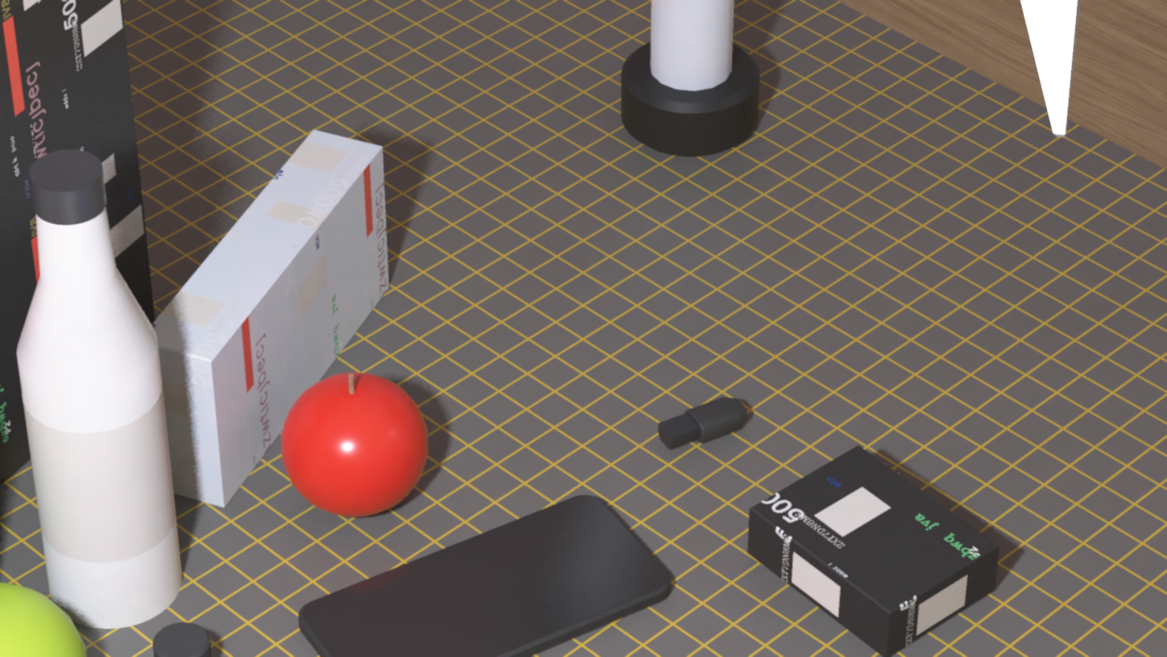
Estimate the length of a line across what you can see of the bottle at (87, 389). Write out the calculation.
Real size ≈ 5.9 cm
Edge pixels: (22, 398), (161, 379)
Size in pixels = sqrt((161 - 22)^2 + (398 - 379)^2) = 140 px
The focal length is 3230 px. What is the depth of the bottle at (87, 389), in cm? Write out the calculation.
Distance = focal length * real size / size in pixels = 3230 * 5.9 / 140 = 136.1 cm
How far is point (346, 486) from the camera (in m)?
1.469
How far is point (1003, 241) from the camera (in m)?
1.674
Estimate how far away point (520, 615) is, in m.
1.442
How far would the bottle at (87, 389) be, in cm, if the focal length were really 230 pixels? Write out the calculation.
Distance = focal length * real size / size in pixels = 230 * 5.9 / 140 = 9.7 cm
